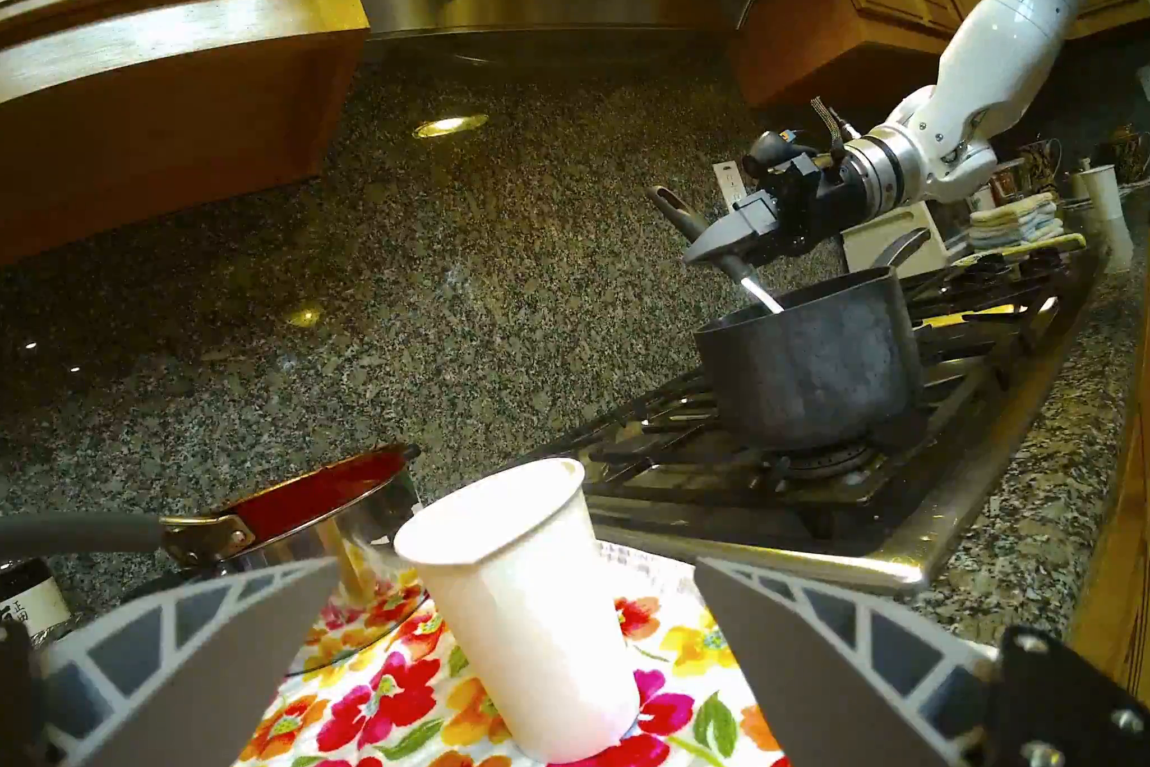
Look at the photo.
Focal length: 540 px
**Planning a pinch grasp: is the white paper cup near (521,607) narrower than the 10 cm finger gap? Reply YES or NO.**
YES

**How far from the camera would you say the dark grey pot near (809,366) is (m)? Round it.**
approximately 0.33 m

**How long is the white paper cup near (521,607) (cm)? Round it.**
approximately 13 cm

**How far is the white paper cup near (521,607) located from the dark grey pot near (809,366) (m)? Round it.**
approximately 0.25 m

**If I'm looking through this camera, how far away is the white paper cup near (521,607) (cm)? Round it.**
approximately 19 cm

